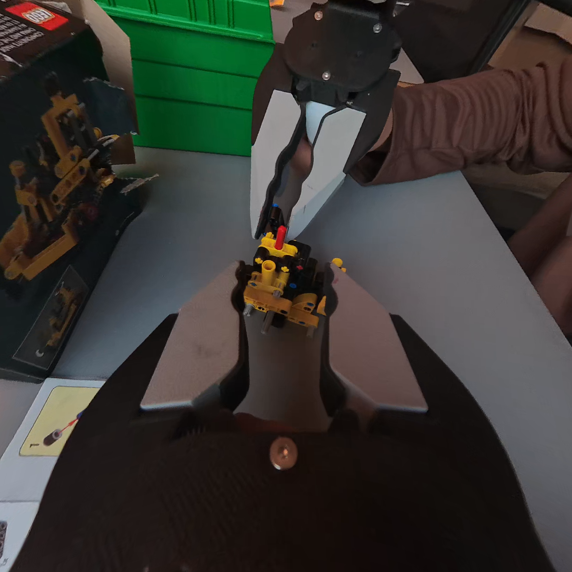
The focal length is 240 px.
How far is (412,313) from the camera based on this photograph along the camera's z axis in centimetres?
20.2

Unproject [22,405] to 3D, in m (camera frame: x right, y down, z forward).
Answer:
(-0.145, 0.066, 0.132)

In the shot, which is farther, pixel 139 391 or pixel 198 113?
pixel 198 113

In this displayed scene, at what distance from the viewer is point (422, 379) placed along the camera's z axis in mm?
69

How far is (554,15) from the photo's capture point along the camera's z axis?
357.9 cm

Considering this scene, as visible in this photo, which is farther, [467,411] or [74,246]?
[74,246]

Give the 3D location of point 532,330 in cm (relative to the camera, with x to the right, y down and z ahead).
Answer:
(21.9, 3.9, 21.3)

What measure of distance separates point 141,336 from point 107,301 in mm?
36

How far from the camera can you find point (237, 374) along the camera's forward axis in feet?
0.233

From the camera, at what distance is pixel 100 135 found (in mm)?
134

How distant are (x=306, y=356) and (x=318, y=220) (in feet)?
0.440

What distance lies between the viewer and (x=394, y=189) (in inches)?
11.12

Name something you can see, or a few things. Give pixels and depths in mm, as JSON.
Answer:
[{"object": "yellow-and-black model", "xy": [283, 287], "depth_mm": 151}, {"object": "grey table", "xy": [418, 263], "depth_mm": 231}]

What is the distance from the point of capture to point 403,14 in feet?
2.653

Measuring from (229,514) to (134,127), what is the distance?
0.615 feet

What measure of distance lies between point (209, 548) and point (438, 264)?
10.25 inches

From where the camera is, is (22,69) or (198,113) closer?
(22,69)

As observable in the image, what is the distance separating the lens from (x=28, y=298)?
0.113 metres
